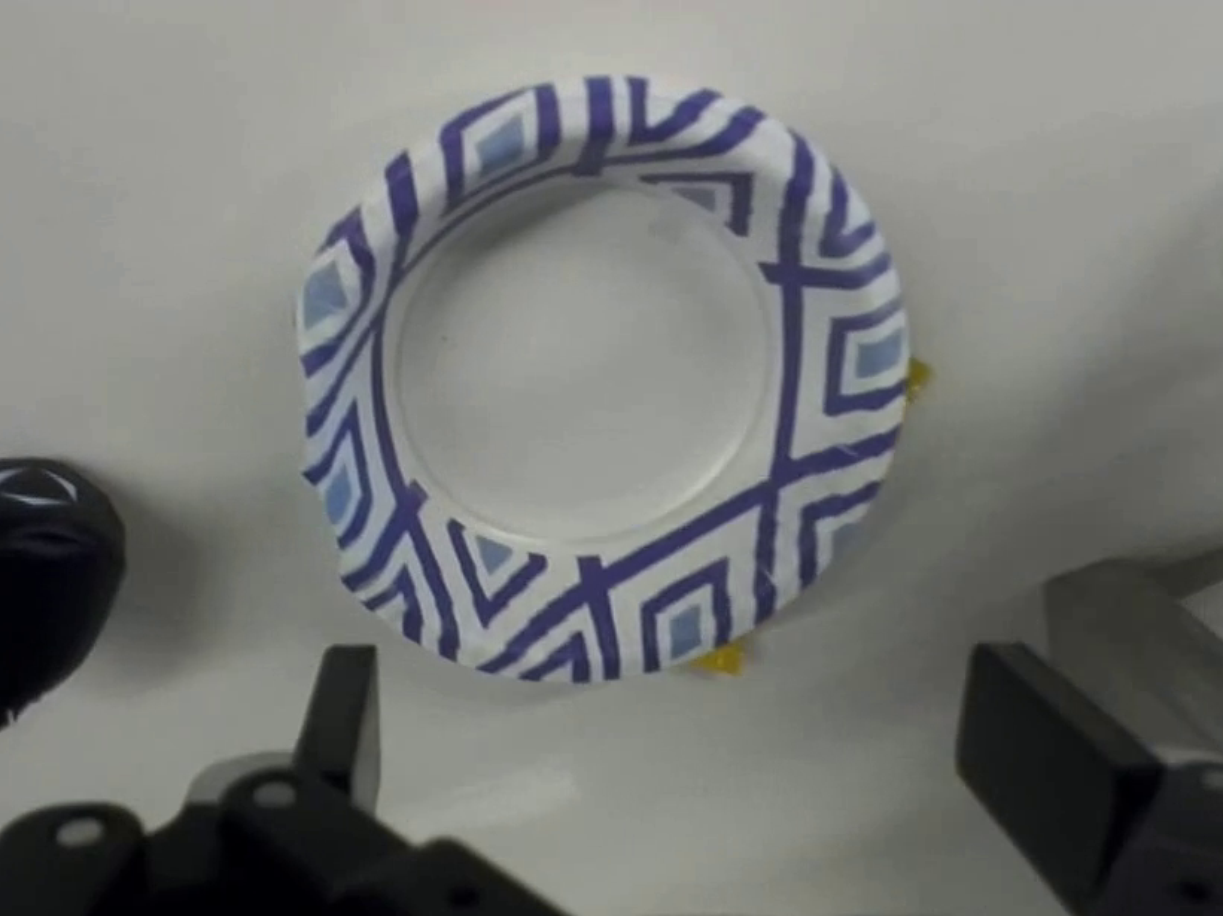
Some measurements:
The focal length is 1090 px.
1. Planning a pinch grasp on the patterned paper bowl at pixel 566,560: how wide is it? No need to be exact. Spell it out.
Fourteen centimetres
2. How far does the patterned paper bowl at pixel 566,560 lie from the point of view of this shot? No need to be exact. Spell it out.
Thirty-one centimetres
